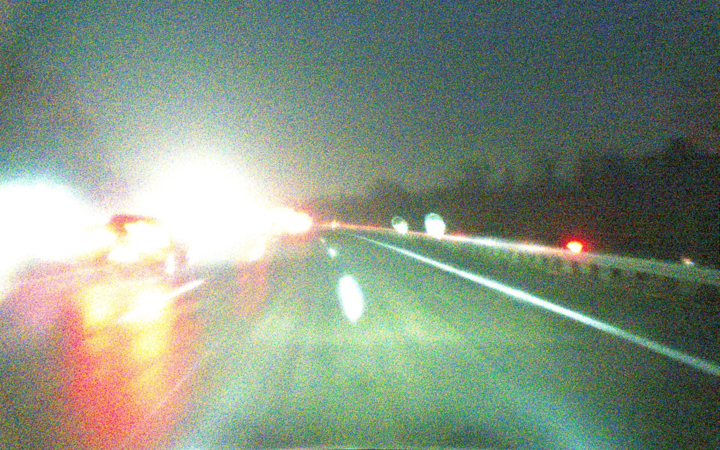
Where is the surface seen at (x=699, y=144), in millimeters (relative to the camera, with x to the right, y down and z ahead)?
(22097, -4875, 40138)

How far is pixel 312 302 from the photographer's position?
12.0 metres

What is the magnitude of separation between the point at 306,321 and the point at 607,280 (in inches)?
403

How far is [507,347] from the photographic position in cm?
775

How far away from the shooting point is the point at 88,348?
746cm

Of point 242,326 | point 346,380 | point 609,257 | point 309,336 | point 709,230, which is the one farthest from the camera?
point 709,230

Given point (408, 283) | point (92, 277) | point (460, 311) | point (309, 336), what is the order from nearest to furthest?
point (309, 336)
point (460, 311)
point (92, 277)
point (408, 283)

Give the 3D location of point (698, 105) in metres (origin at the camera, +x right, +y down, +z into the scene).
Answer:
(22.40, -7.45, 40.74)

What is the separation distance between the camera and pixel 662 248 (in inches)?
1262

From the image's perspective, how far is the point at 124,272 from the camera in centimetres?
1401

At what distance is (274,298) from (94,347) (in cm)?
494

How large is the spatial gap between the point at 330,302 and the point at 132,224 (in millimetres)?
5485

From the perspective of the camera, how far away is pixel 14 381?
584 cm

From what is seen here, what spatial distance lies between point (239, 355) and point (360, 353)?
1.42 m

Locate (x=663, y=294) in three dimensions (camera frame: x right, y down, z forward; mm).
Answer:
(6561, 1530, 13352)

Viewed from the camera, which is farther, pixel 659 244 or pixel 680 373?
pixel 659 244

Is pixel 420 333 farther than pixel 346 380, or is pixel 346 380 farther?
pixel 420 333

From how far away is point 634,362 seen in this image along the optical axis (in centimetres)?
678

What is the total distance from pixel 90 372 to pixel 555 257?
1718 centimetres

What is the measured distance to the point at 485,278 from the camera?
16.6 metres

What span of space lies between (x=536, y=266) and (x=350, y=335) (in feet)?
49.8

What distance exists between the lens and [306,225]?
249ft

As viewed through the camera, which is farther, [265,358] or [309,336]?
[309,336]
